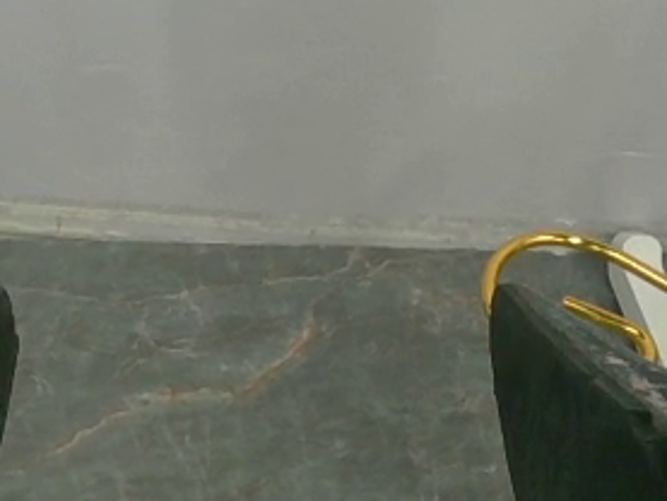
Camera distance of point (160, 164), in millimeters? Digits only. 595
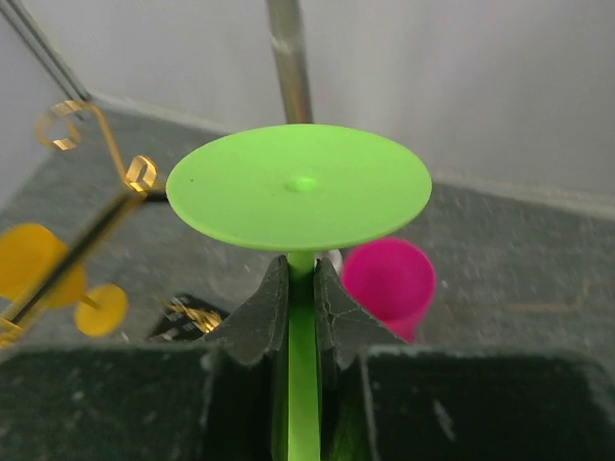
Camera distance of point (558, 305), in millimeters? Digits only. 496
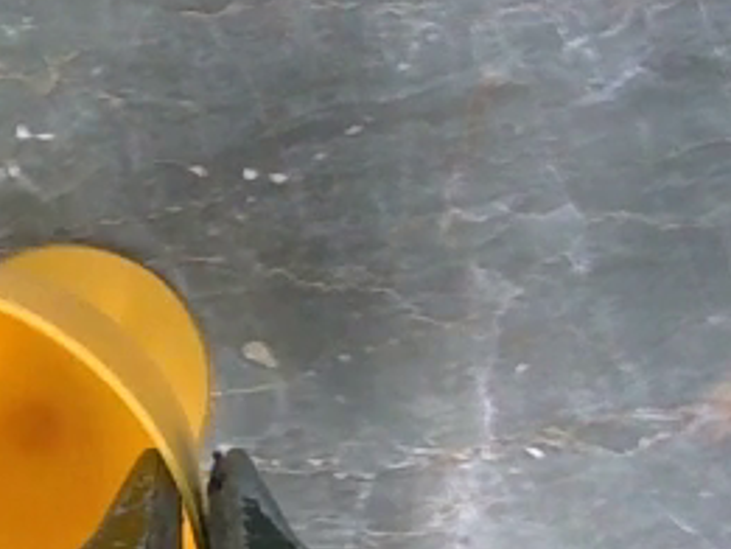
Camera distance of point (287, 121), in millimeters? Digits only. 283
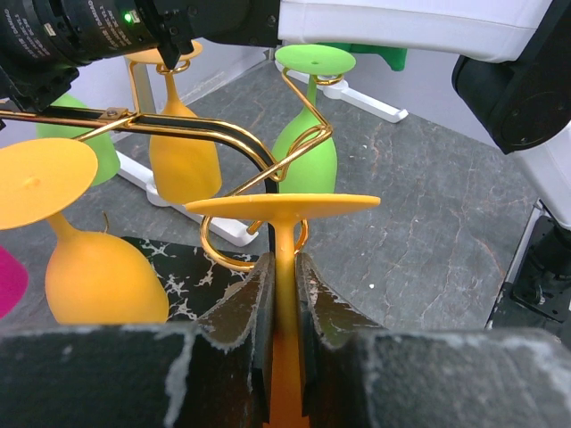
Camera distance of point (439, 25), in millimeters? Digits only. 233
